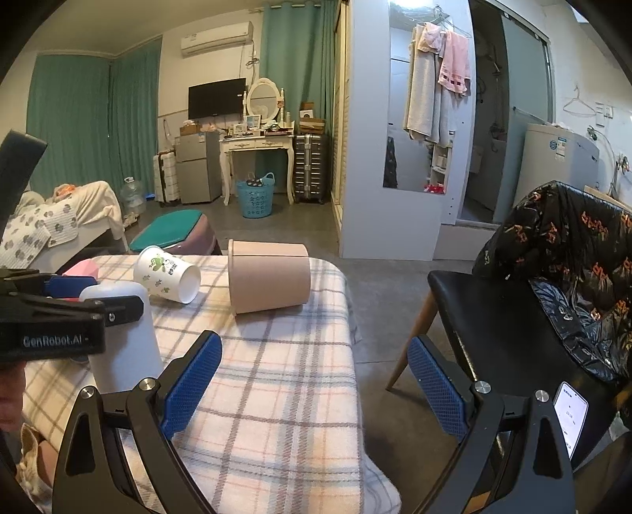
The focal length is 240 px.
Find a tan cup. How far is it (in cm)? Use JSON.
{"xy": [268, 275], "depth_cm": 24.7}
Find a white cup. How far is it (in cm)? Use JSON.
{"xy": [168, 277], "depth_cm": 26.2}
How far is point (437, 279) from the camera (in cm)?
45.8
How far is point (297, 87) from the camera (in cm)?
212.1
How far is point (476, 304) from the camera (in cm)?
39.5
